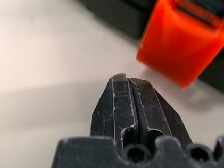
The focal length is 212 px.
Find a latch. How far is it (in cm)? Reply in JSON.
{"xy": [184, 38], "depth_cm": 7.9}
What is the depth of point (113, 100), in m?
0.072
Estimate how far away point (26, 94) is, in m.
0.099
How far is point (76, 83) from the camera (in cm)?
10.6
